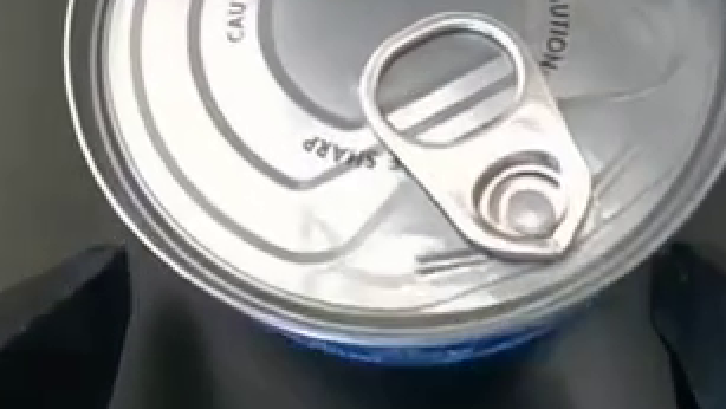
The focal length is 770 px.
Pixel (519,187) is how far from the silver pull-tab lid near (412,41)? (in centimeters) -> 2.4cm
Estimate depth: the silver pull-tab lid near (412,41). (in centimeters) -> 10.2cm
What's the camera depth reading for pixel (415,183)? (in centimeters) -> 9.9cm
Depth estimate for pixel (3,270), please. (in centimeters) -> 11.5cm
